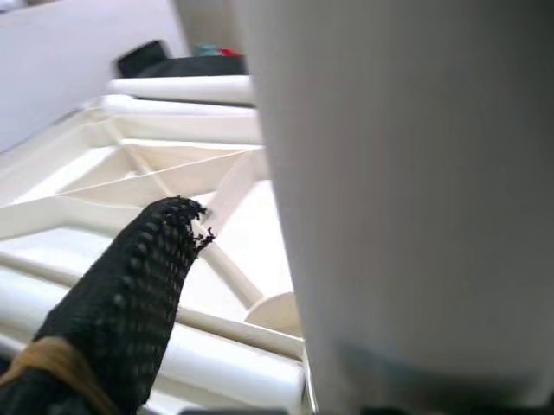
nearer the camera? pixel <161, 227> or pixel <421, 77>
That would be pixel <421, 77>.
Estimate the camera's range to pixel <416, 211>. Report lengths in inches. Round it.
2 inches or so.
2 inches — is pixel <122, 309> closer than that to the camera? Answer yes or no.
no
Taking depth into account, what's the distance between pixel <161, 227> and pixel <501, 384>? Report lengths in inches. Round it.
Roughly 3 inches in a straight line.
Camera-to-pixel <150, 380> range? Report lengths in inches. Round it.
Its depth is about 3 inches.
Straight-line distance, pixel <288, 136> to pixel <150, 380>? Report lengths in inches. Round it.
2 inches
